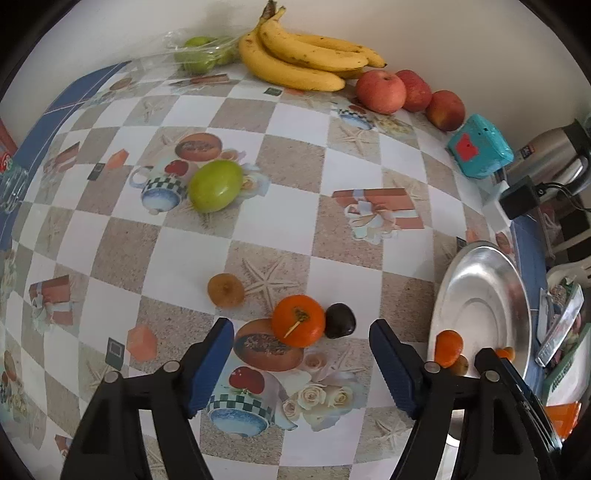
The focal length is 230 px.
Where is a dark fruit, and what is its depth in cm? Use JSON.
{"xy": [340, 320], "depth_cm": 15.3}
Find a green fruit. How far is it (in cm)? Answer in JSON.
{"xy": [215, 185], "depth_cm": 15.4}
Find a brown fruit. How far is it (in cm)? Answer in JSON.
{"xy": [225, 290], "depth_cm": 14.4}
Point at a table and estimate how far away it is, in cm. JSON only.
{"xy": [296, 236], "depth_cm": 18.8}
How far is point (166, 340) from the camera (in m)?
0.145
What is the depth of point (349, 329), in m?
0.154
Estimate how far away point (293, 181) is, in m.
0.202
